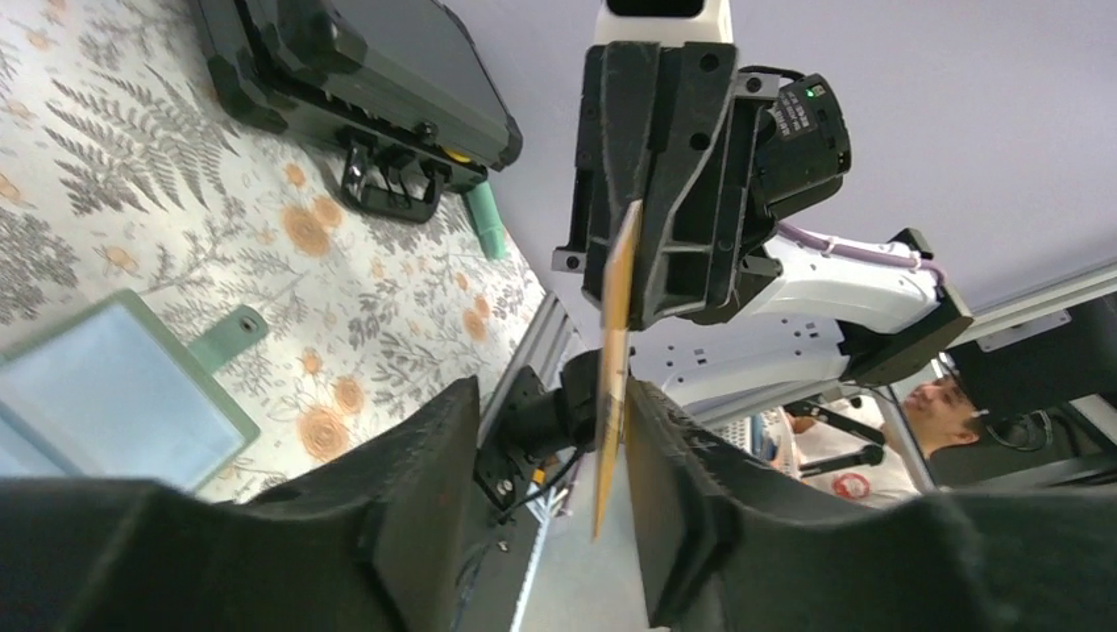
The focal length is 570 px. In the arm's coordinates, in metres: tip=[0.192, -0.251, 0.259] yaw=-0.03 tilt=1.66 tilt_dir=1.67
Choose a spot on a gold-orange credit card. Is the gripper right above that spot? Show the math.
Gold-orange credit card: at (622, 256)
Where the gripper would land: (71, 612)
Gap right in the image ≈ -0.007 m, ignoring height (the point only appears right of the landing spot because of the viewpoint)
Gap up in the image ≈ 0.031 m
Image right, in the arm's axes = (cos(yaw), sin(yaw)) = (cos(-0.03), sin(-0.03)) = (1.000, -0.030)
Image up, in the arm's axes = (-sin(yaw), cos(yaw)) = (0.030, 1.000)
Move = gap right × image right + gap up × image up = -0.007 × (1.000, -0.030) + 0.031 × (0.030, 1.000) = (-0.006, 0.031) m
New position = tip + move = (0.192, -0.251) + (-0.006, 0.031) = (0.186, -0.220) m
Distance to move = √((-0.006)² + 0.031²) = 0.032 m
Lined up (within 0.02 m)? 0.032 ≥ 0.02, so no
